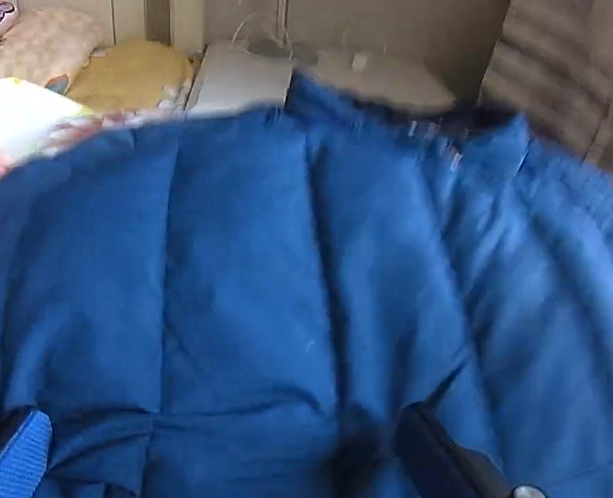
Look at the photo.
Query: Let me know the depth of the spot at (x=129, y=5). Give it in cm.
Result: approx. 76 centimetres
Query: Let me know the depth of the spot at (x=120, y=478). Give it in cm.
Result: approx. 9 centimetres
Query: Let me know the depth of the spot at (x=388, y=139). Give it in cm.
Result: approx. 26 centimetres
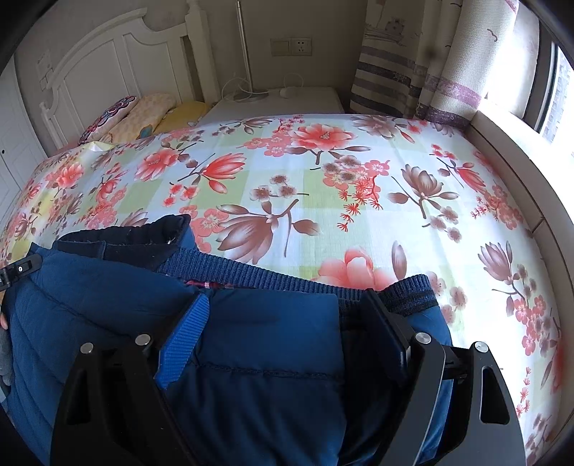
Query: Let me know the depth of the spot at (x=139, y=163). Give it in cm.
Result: approx. 27 centimetres
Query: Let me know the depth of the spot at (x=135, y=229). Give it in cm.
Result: approx. 17 centimetres
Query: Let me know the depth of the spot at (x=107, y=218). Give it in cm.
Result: approx. 21 centimetres
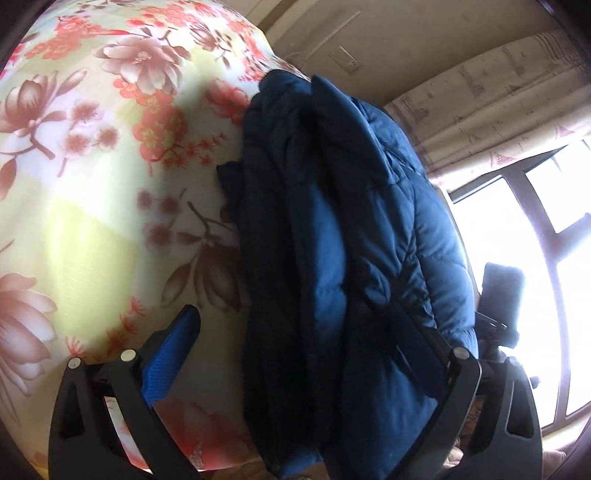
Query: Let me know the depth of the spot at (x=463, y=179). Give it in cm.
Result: approx. 67 centimetres
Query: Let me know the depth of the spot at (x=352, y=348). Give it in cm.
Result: approx. 10 centimetres
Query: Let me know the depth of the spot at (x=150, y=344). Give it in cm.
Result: approx. 7 centimetres
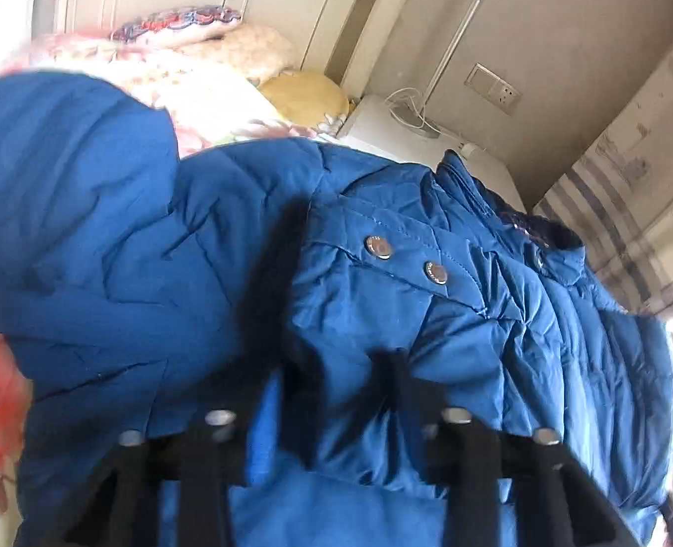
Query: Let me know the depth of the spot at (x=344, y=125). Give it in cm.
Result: approx. 63 centimetres
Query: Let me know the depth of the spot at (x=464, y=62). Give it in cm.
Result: approx. 67 centimetres
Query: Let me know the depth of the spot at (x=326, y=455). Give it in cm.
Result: approx. 9 centimetres
